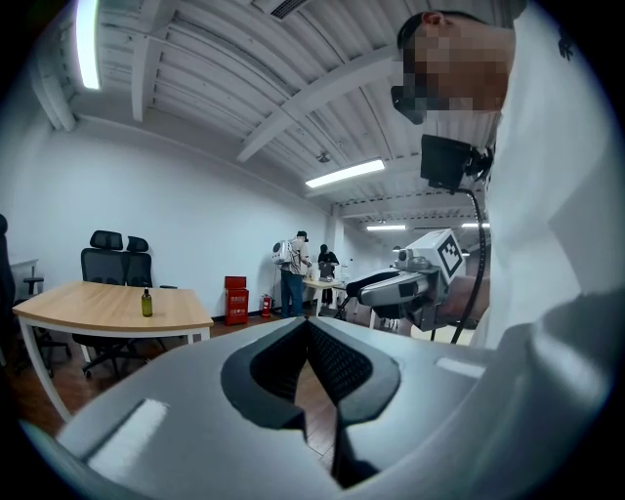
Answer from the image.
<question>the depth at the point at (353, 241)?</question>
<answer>398 cm.</answer>
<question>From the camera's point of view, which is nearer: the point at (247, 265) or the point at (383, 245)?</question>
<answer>The point at (247, 265).</answer>
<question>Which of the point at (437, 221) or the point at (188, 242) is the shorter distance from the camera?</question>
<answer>The point at (188, 242).</answer>
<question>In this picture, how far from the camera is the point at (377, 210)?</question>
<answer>314 cm.</answer>
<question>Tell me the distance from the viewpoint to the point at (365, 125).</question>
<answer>141 cm.</answer>
